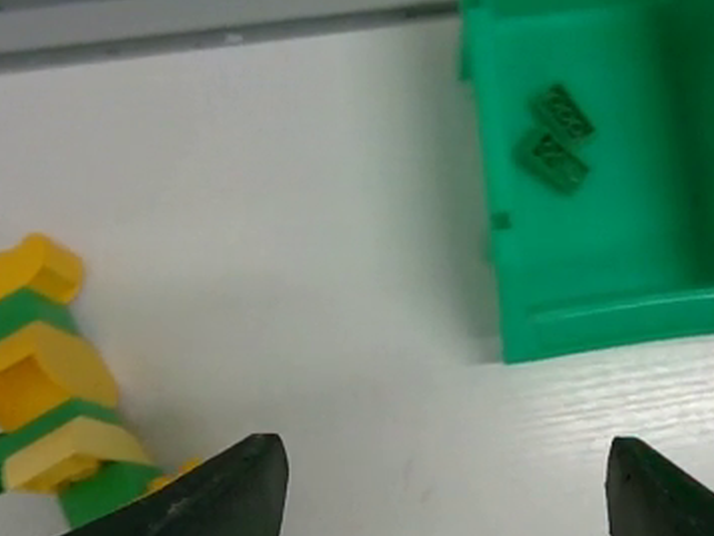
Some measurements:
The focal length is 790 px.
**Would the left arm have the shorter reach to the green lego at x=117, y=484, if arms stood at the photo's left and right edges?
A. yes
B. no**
A

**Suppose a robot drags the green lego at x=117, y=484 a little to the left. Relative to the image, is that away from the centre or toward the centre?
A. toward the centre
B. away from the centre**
B

